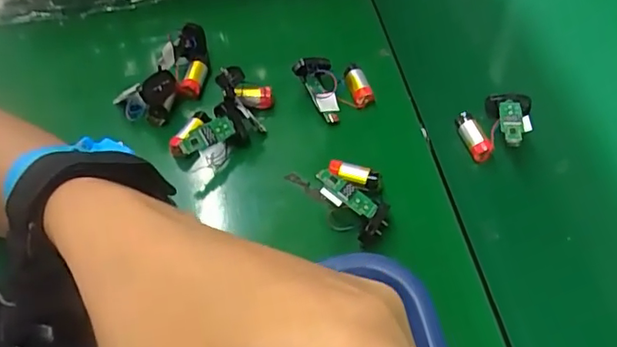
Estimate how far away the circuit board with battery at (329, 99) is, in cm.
41.7
